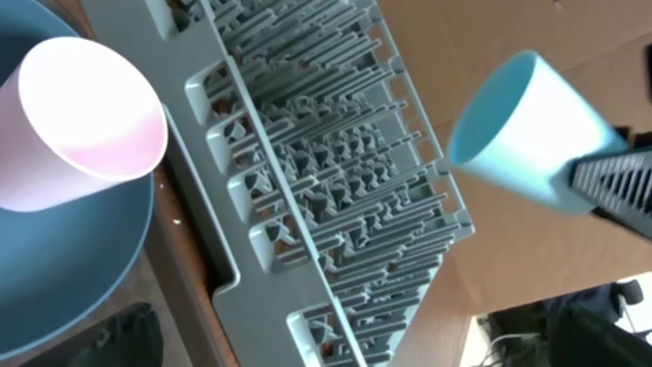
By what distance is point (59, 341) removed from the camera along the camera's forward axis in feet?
0.85

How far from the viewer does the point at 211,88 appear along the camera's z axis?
334mm

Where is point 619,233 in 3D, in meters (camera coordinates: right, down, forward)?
(0.559, 0.096, 0.809)

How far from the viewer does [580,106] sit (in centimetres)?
23.8

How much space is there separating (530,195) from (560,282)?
28.64 inches

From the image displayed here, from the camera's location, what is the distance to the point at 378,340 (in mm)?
449

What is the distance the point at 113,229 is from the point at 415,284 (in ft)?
1.26

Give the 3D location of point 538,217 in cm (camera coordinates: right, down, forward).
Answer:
(42.6, 6.7, 86.2)

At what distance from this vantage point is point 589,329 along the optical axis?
8.0 cm

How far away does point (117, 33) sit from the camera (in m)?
0.35

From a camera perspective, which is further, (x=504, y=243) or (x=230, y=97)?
(x=504, y=243)

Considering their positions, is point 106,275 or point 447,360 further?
point 447,360

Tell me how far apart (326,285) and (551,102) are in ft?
0.62

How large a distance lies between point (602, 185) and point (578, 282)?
73.6cm

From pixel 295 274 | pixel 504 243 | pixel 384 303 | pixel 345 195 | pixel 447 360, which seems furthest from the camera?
pixel 504 243

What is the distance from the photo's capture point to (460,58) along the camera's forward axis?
0.86m

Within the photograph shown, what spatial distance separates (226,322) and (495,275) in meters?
0.72

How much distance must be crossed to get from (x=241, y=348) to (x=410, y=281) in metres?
0.27

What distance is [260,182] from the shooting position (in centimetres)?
33.6

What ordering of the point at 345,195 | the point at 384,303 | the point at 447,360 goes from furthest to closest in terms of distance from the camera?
the point at 447,360 > the point at 345,195 > the point at 384,303

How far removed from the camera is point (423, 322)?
0.69 metres

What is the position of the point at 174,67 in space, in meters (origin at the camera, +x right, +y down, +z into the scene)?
(-0.111, -0.086, 0.333)

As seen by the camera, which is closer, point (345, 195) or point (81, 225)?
point (81, 225)
